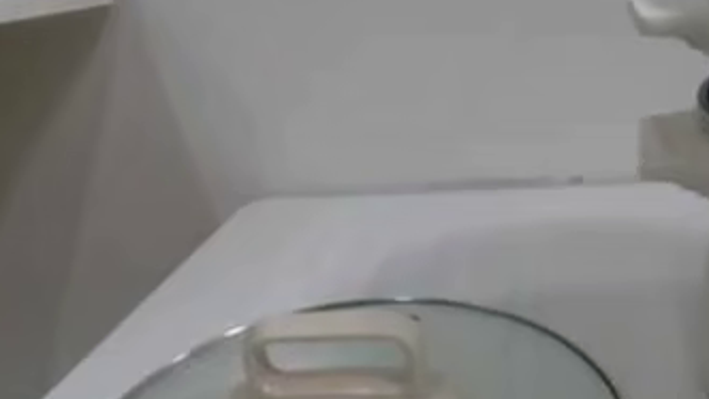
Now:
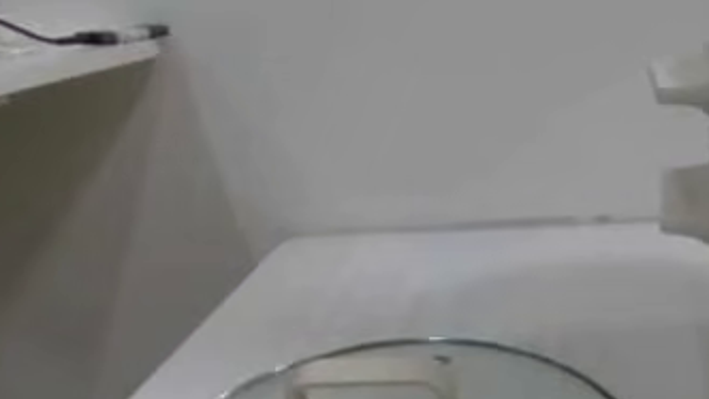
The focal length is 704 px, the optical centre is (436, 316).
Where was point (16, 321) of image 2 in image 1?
out of view
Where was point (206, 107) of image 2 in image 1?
[165, 61]
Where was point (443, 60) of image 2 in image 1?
[413, 13]
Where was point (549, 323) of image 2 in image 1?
[522, 283]
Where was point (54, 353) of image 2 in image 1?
[10, 320]
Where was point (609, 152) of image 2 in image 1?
[585, 111]
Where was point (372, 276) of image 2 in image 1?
[340, 237]
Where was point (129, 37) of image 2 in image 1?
out of view
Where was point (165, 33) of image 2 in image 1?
out of view
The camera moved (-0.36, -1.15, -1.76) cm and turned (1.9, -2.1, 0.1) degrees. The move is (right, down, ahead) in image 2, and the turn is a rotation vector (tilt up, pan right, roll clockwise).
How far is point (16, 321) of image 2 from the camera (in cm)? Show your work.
Same point in image 1: out of view, so can't triangulate
Depth ≈ 85.4 cm
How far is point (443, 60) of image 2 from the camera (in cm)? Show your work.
Same point in image 1: (413, 13)
Lens distortion: small
Without the rotation = (413, 13) rotated by (-1.9, 2.1, -0.1) degrees = (438, 40)
Disparity in y = 40 - 60 = -20 px
Pixels from centre = 40 - 316 = -276 px
Depth = (focal length × move down - pixels from centre × move ahead) / disparity = (704 × (-1.15) - (-276) × (-1.76)) / (-20) = (-809.6 - 485.76) / (-20) = -1295.36 / (-20) = 64.8 cm
